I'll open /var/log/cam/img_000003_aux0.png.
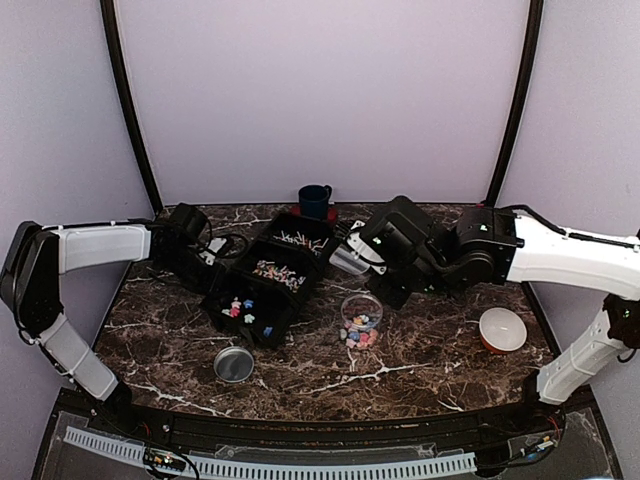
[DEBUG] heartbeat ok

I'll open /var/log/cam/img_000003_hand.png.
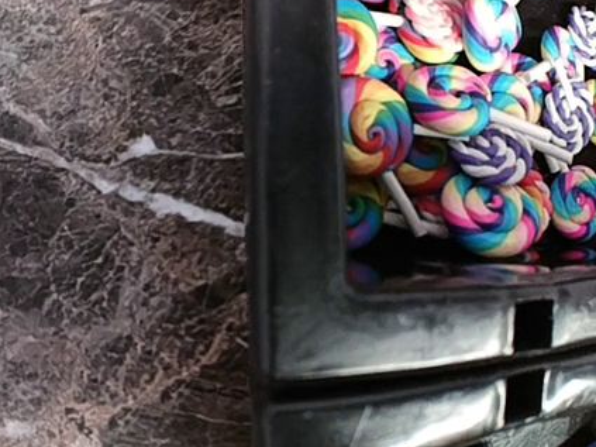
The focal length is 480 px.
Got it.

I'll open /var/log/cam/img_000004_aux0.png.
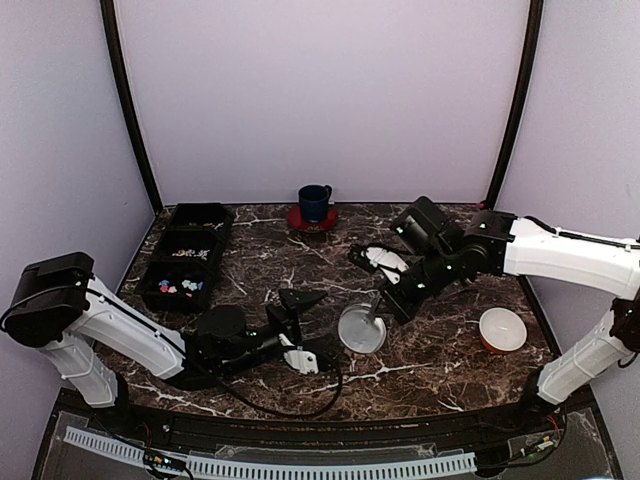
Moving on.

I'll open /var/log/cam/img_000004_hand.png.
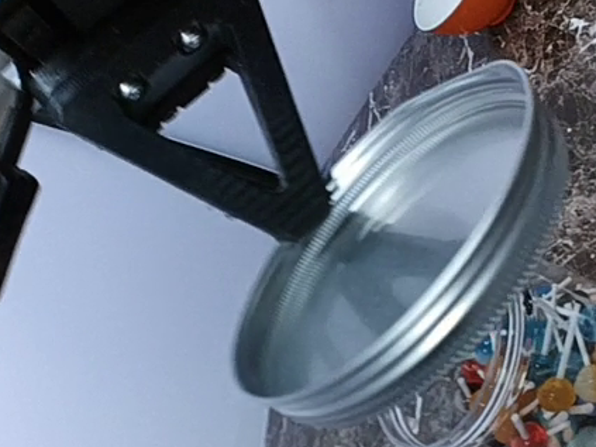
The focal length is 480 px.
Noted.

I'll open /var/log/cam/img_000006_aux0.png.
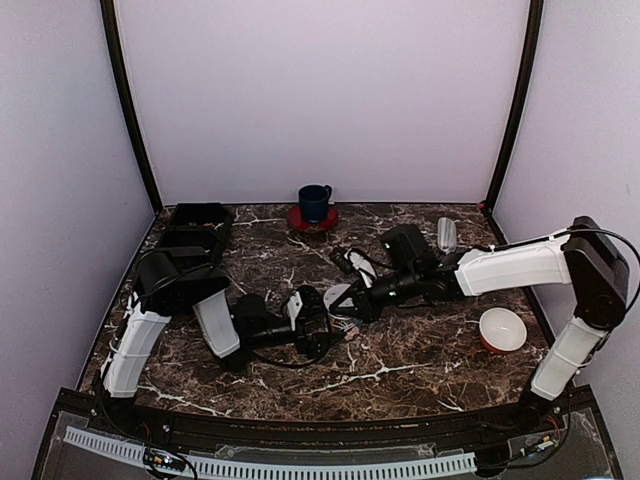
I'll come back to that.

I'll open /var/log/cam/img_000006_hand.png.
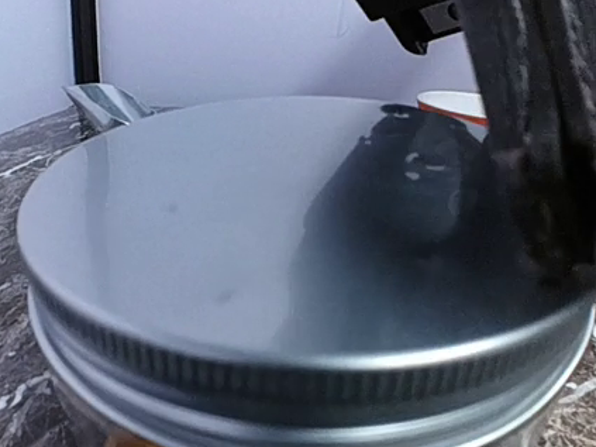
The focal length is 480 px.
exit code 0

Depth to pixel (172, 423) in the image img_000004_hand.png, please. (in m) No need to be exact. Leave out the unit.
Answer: 0.62
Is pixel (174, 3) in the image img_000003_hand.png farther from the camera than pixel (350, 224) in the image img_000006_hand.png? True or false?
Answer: true
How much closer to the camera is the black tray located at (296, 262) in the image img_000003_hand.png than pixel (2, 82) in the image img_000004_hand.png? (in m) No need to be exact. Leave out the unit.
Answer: 0.07
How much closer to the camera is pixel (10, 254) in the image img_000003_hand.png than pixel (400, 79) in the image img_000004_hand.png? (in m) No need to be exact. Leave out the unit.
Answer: 0.42
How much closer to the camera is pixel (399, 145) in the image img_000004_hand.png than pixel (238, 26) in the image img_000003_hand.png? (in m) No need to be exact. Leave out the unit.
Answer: 0.03
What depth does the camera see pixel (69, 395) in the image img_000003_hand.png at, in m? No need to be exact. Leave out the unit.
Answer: 0.13
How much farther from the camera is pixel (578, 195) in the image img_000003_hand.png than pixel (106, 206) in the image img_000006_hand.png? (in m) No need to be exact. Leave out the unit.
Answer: 0.08
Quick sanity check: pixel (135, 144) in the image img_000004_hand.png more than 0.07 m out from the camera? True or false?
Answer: true
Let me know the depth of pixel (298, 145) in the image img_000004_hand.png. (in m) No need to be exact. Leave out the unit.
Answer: 0.13
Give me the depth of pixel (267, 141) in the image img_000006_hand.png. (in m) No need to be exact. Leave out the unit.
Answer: 0.08
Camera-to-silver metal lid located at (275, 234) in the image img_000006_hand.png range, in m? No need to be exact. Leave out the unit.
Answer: 0.06
